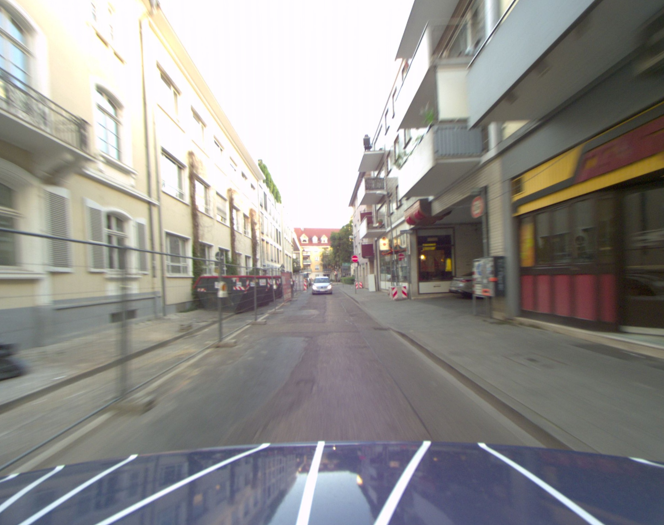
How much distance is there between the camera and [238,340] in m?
8.43

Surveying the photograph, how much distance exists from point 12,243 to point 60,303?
179cm

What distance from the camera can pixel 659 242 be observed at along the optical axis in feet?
18.7

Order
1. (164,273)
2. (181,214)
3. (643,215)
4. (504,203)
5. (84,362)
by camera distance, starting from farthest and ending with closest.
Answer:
(181,214), (164,273), (504,203), (84,362), (643,215)

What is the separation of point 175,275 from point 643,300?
1638cm

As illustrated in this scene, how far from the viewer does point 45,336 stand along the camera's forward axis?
24.0 feet

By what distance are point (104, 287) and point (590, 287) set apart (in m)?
12.5

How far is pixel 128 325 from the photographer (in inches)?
418

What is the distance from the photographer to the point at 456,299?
16.2m

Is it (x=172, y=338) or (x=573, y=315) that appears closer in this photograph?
(x=573, y=315)

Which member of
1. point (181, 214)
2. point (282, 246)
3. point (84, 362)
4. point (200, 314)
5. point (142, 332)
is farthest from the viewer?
point (282, 246)

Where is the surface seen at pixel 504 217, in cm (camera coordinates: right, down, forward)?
(433, -111, 814)

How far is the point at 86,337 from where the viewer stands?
8684 millimetres

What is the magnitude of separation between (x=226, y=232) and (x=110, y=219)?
12821 millimetres

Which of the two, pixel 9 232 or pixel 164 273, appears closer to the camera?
pixel 9 232

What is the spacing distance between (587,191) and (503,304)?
346 cm

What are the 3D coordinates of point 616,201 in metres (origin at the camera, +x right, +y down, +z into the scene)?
(4.73, -0.99, 5.48)

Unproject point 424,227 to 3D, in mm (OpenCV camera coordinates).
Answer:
(4837, -1783, 16914)

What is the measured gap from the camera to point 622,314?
548 centimetres

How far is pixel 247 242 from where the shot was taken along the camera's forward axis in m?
29.6

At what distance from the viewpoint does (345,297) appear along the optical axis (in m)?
23.3

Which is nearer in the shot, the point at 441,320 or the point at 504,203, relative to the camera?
the point at 504,203

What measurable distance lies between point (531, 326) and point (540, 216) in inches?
97.0
